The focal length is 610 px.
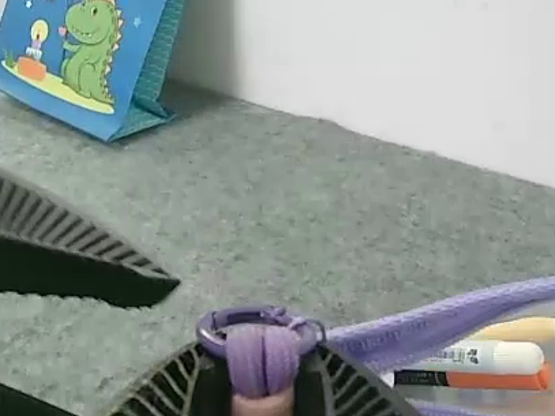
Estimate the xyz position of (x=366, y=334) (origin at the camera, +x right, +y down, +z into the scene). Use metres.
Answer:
(0.018, 0.026, 0.127)

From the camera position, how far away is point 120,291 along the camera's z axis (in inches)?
6.75

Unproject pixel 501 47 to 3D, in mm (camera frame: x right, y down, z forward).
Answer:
(169, -122, 464)

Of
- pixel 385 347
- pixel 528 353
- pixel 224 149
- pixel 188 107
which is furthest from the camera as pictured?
pixel 188 107

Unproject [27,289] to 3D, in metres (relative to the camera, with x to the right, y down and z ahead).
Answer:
(-0.064, 0.021, 0.162)

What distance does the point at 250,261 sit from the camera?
0.42 metres

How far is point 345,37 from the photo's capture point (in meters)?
0.54

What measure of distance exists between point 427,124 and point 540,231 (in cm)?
14.2

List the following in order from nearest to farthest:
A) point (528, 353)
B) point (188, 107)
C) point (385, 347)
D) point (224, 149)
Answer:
point (385, 347)
point (528, 353)
point (224, 149)
point (188, 107)

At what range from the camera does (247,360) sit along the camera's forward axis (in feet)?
0.36

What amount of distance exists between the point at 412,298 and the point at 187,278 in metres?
0.15

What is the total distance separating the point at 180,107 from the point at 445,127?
265mm

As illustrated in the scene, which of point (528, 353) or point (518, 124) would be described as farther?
point (518, 124)

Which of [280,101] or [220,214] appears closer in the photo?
[220,214]

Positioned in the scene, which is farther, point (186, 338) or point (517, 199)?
point (517, 199)

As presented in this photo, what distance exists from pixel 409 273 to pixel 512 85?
0.592ft

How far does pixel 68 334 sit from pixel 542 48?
0.38 meters

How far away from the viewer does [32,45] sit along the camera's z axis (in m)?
0.61

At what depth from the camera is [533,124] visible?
47.6cm

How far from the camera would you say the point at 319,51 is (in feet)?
1.84

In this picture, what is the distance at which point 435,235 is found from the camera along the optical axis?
0.44 metres

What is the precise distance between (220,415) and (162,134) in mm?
487

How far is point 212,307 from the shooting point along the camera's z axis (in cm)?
38.1
